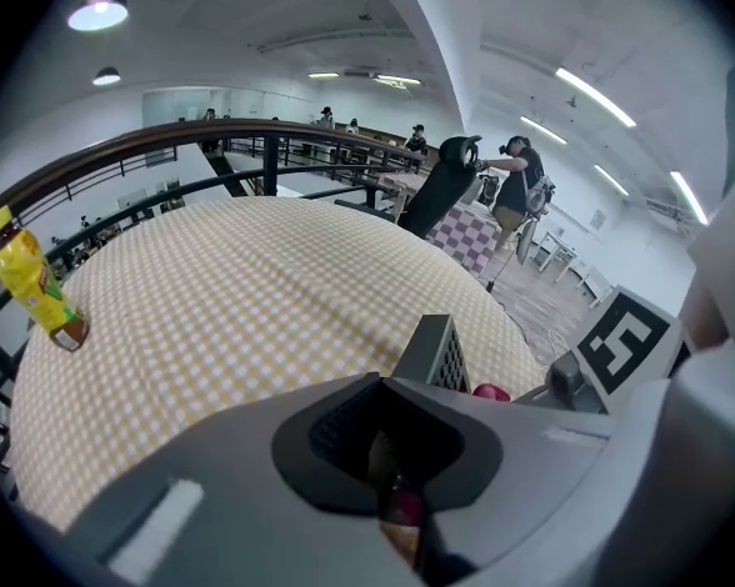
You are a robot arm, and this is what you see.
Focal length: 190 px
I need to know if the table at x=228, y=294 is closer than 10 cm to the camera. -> Nope.
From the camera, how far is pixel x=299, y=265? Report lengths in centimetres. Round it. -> 34 cm.
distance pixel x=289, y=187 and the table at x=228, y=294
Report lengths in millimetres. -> 4703 mm.
